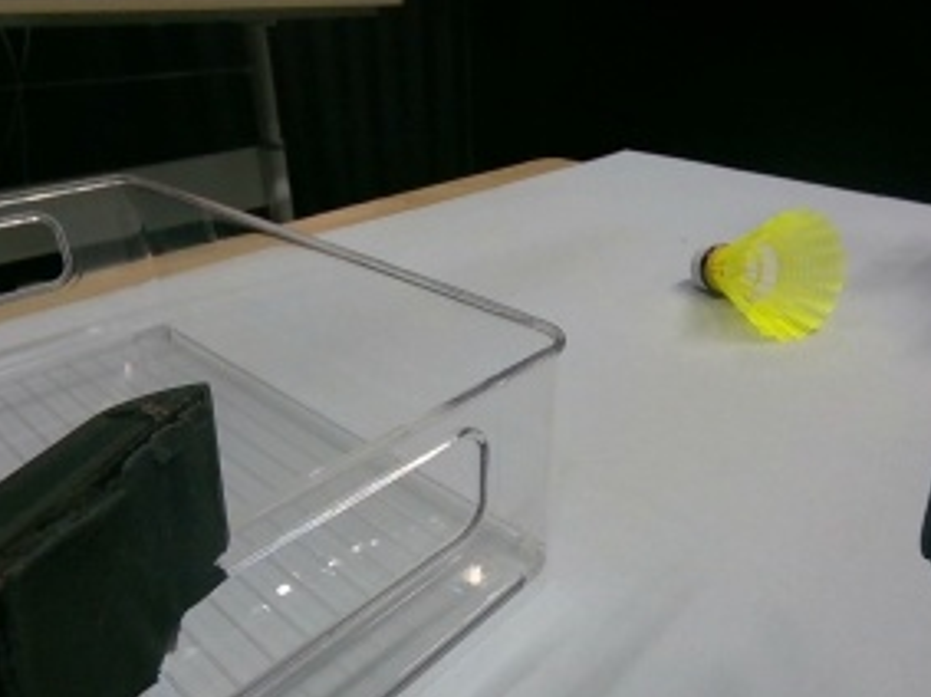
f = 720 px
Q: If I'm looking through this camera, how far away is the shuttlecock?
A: 14.9in
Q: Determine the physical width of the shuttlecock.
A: 2.5in
